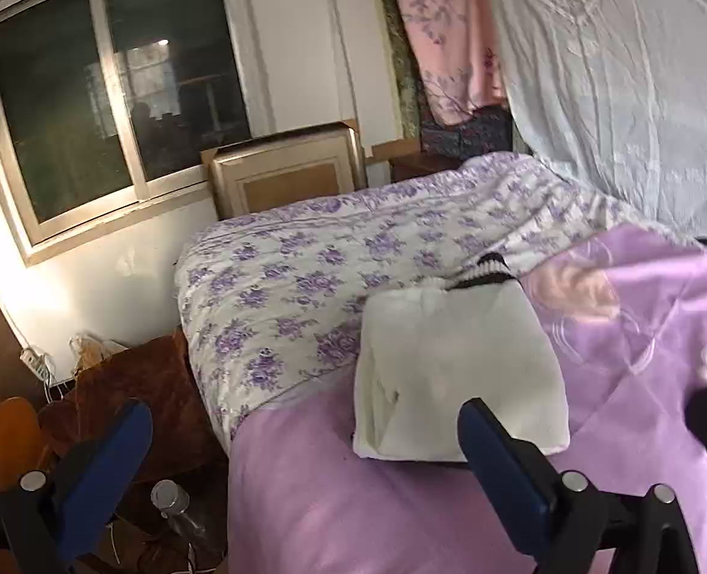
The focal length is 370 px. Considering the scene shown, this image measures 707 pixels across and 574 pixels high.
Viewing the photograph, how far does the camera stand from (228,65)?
1290 millimetres

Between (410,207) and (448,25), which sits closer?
(410,207)

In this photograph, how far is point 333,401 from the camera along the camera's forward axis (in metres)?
0.367

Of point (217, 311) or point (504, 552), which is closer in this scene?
point (504, 552)

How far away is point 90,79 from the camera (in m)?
1.023

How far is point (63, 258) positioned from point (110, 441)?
1522 mm

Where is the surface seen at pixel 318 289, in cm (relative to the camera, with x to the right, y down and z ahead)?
(-5.3, 0.3, 55.7)

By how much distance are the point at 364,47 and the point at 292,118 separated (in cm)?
45.2

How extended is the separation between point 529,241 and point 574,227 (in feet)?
0.514

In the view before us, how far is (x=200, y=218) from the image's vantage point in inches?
55.05

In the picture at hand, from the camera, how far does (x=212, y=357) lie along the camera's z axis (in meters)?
0.484

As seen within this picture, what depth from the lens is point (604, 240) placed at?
60.9 centimetres

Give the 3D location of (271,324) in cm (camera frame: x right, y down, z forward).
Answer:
(-10.9, 5.0, 48.7)

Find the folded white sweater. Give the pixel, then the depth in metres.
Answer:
(460, 380), 0.289 metres

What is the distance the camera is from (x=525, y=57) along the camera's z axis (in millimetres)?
829

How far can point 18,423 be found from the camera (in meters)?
0.353

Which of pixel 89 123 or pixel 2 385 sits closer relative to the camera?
pixel 2 385

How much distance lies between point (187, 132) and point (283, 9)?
66.3 cm
